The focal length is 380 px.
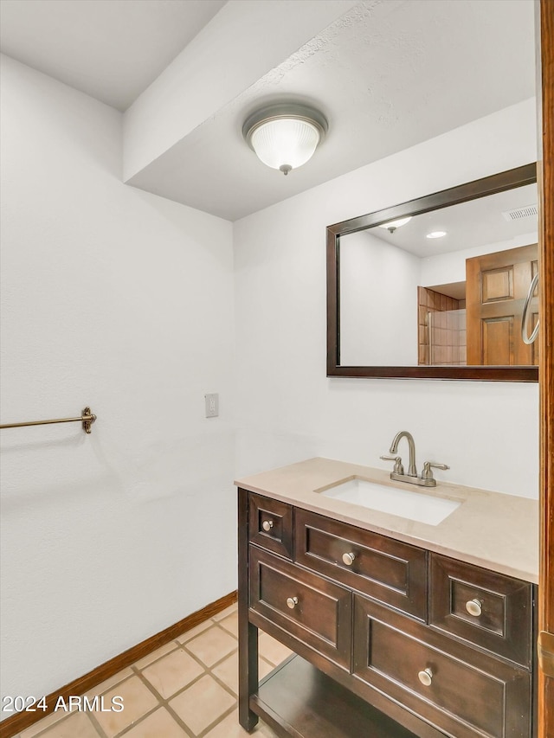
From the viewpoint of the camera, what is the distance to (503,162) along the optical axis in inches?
50.7

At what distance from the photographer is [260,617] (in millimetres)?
1412

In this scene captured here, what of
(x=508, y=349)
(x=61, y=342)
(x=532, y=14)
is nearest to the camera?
(x=532, y=14)

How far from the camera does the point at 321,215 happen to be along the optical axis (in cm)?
181

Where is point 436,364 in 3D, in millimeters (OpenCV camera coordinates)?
(606, -16, 1444)

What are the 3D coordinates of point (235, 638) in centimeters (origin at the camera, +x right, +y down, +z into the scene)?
(-21, 136, 192)

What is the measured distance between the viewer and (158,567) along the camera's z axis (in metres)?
1.90

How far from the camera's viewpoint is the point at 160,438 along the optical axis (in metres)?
1.92

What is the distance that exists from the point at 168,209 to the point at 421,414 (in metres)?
1.57

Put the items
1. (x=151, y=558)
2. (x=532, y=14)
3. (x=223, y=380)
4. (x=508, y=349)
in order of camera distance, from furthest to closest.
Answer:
(x=223, y=380), (x=151, y=558), (x=508, y=349), (x=532, y=14)

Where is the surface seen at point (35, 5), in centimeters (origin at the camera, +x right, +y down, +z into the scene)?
(-79, -119, 124)

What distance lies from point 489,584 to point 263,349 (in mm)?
1483

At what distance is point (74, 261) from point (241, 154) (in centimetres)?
83

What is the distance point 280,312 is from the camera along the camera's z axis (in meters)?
2.01

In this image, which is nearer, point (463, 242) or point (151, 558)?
point (463, 242)

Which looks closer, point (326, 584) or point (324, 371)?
point (326, 584)

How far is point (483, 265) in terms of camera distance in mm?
1337

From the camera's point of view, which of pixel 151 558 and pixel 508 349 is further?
pixel 151 558

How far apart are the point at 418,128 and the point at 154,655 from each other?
2536mm

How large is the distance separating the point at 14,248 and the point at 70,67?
755mm

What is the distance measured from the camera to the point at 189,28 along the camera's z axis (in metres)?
1.35

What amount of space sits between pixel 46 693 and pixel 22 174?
2046 mm

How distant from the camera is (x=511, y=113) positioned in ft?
4.17
